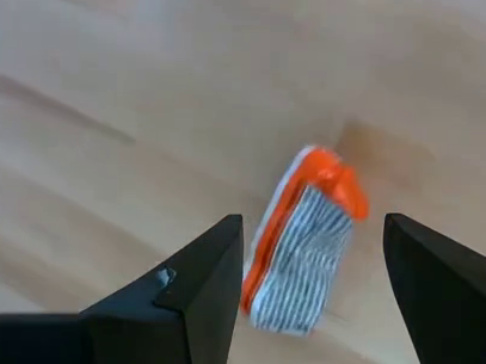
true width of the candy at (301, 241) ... 3.2 cm
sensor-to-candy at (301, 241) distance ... 13.8 cm
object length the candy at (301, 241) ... 7.0 cm
